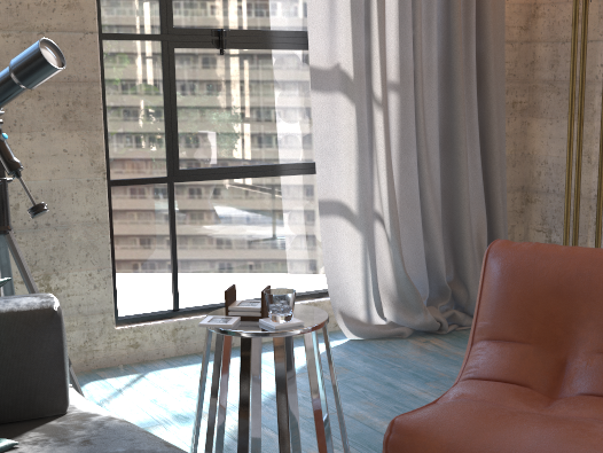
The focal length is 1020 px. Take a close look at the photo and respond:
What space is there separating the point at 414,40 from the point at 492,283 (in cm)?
204

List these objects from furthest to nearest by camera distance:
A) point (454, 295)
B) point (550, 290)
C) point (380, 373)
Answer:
point (454, 295) → point (380, 373) → point (550, 290)

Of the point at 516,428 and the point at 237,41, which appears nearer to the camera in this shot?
the point at 516,428

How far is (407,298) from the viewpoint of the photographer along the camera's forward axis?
16.3 ft

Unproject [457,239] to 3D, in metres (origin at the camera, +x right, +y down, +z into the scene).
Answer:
(0.79, 0.06, 5.10)

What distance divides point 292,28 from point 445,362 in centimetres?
174

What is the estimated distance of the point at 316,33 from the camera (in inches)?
188

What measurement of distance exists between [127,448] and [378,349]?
2370 millimetres

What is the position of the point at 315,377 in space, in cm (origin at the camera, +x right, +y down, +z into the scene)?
(4, 43, 286)

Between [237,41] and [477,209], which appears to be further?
[477,209]

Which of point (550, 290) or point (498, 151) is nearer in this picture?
point (550, 290)

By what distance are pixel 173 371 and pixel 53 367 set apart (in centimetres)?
169

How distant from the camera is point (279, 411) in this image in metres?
2.80

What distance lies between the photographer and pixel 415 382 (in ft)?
14.1

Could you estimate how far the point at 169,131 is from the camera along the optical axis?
4682 mm

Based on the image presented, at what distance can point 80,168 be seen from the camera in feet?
14.6

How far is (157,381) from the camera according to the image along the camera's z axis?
439cm

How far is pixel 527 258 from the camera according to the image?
10.5 feet

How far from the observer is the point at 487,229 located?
5.29 metres

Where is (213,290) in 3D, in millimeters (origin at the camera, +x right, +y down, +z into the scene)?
(-414, 308, 4899)

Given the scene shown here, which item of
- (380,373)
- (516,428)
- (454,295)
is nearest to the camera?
(516,428)

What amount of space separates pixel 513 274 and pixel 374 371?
4.63ft

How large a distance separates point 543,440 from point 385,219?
2.35 meters
